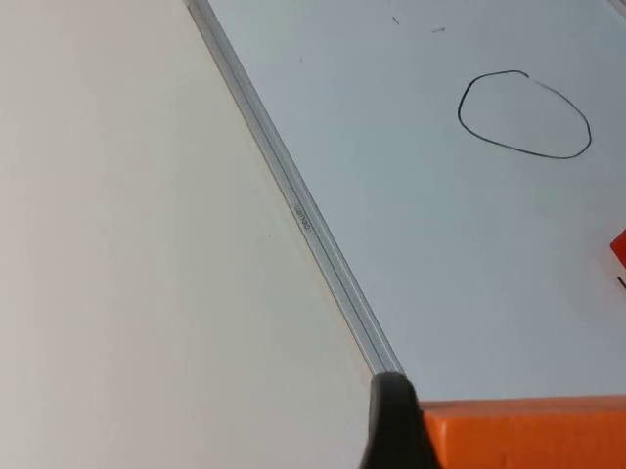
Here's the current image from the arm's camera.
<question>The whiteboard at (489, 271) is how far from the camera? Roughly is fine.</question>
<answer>42 cm</answer>
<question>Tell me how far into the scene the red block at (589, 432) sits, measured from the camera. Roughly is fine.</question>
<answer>9 cm</answer>
